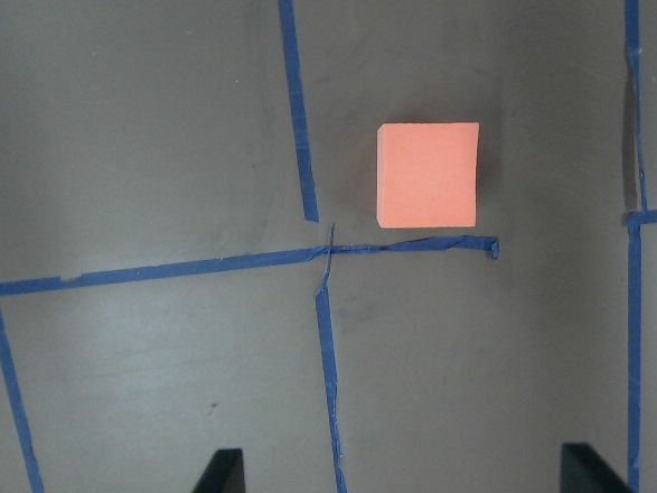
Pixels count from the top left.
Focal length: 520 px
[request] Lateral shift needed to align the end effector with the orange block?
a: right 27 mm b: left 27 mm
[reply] a
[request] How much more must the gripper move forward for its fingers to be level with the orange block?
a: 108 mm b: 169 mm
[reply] b
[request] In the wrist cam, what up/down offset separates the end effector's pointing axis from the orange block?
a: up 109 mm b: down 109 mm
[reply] a
